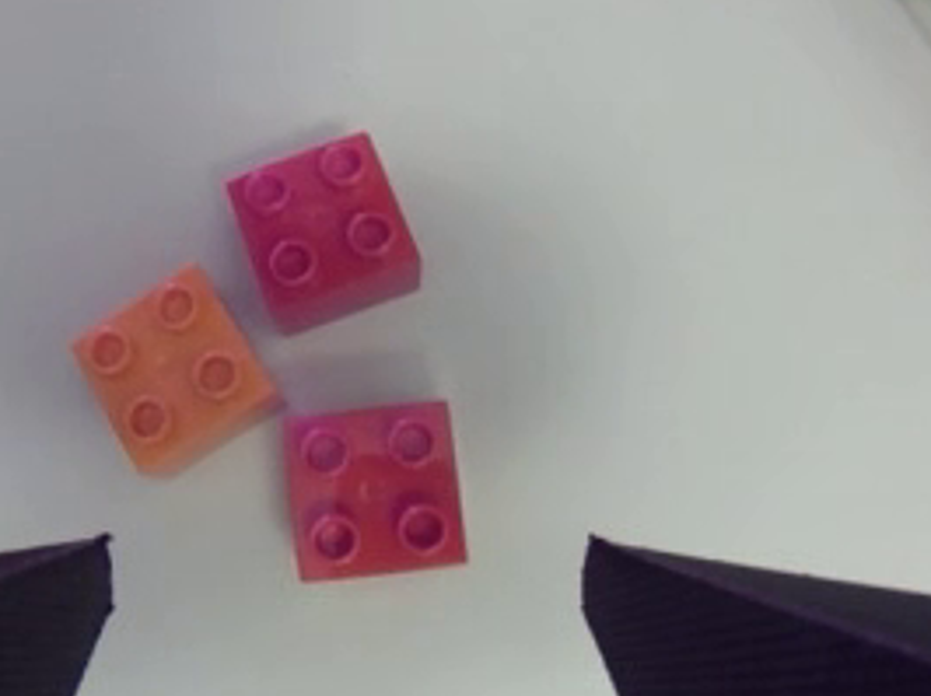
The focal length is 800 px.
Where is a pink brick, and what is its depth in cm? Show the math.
Pixel: (330, 243)
Endpoints: (249, 260), (397, 207)
Size in pixels = sqrt((397 - 249)^2 + (260 - 207)^2) = 157 px
Physical size: about 3.1 cm
Distance = focal length * physical size / size in pixels = 800 * 3.1 / 157 = 15.8 cm
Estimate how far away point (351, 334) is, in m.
0.172
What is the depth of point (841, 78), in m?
0.179
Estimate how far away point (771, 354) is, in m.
0.166
